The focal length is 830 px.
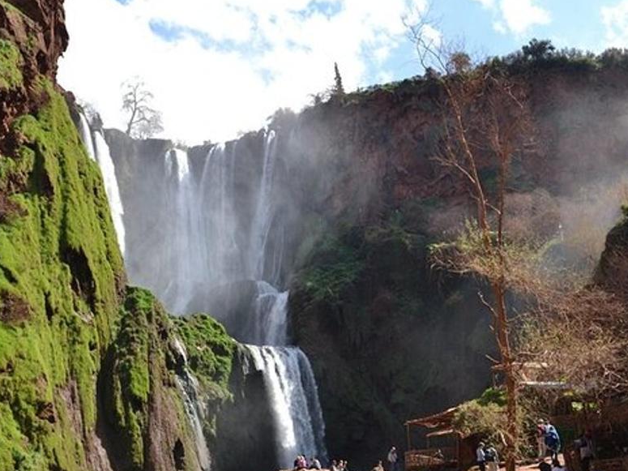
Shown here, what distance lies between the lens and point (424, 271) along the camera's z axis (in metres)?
63.6

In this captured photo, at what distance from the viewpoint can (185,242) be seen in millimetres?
75316

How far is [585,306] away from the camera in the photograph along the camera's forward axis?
95.2 ft

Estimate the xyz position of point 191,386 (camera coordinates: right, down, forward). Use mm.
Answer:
(-7563, 9314, 50681)

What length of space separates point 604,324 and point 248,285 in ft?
139

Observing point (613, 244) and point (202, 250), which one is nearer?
point (613, 244)

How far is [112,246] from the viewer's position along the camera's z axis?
49911 mm

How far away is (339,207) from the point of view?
76.1m

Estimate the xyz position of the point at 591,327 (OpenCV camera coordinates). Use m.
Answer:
(9.02, 2.99, 27.31)

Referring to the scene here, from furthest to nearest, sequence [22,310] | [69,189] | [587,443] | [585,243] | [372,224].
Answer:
1. [372,224]
2. [585,243]
3. [69,189]
4. [22,310]
5. [587,443]

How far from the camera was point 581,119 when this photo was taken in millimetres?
71668

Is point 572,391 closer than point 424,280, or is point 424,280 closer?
point 572,391

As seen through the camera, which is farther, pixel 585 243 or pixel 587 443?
pixel 585 243

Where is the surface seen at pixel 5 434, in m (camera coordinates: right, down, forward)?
(-12.29, 7.93, 32.27)

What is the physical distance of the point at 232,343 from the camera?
5399cm

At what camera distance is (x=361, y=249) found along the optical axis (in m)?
67.6

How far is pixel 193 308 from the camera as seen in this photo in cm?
7057

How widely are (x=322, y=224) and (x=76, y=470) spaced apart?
42.7 meters

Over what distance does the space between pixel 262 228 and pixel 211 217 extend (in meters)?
4.81

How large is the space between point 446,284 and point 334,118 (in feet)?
78.2

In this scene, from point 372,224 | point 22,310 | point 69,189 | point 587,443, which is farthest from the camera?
point 372,224

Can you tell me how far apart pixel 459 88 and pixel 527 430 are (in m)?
19.4

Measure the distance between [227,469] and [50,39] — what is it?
1135 inches
